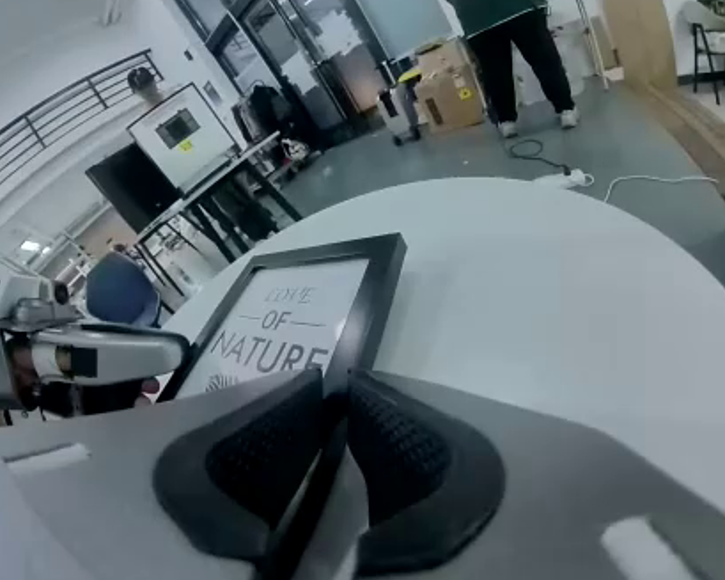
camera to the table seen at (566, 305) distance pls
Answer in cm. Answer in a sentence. Relative to the camera, the table seen at (566, 305) sits at a depth of 12.7 centimeters.
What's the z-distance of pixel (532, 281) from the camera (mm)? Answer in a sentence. The camera sees pixel (532, 281) at a depth of 147 millimeters.
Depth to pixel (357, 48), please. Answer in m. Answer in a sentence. The depth of pixel (357, 48) is 2.478 meters.
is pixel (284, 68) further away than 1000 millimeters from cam Yes
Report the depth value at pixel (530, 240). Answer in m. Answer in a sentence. In camera coordinates, pixel (530, 240) has a depth of 0.163 meters.
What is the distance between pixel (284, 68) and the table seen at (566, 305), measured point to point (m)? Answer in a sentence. The Euclidean distance from pixel (284, 68) to the table seen at (566, 305) measures 4.466 meters.
